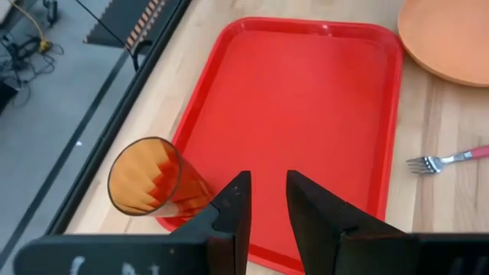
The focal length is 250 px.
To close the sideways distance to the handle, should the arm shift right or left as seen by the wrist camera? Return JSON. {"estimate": "right"}
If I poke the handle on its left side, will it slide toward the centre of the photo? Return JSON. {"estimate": "no"}
